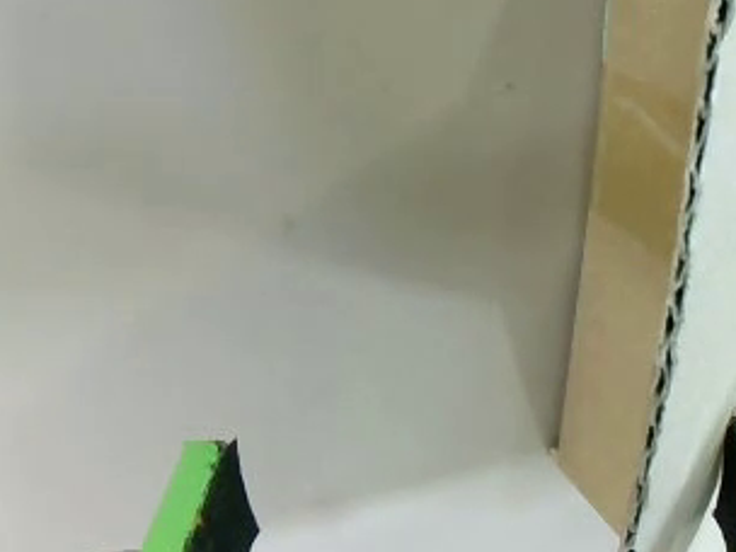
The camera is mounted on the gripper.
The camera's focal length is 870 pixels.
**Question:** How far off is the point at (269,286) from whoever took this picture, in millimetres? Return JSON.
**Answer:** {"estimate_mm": 252}

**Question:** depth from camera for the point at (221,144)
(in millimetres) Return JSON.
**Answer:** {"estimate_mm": 228}

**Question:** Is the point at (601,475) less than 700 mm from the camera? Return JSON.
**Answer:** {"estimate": true}

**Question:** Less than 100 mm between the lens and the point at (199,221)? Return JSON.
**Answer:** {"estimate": false}

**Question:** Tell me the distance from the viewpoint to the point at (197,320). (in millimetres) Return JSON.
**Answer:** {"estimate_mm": 249}

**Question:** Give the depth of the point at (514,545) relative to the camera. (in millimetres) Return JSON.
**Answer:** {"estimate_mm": 346}

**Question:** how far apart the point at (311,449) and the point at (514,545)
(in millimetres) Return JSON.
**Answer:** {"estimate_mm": 113}

